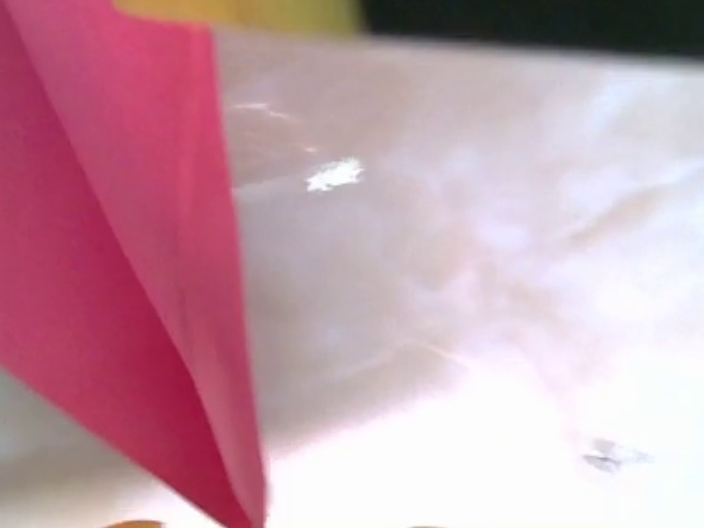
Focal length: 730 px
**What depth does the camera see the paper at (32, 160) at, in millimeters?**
104 mm

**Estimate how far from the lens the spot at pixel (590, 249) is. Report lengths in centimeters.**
14.1 cm

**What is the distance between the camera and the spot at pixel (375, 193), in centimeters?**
12.6 cm

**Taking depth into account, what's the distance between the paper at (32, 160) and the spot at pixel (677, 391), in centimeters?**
12.8 cm

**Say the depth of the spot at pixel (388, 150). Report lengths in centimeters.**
12.6 cm

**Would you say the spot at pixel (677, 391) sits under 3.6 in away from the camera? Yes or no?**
no

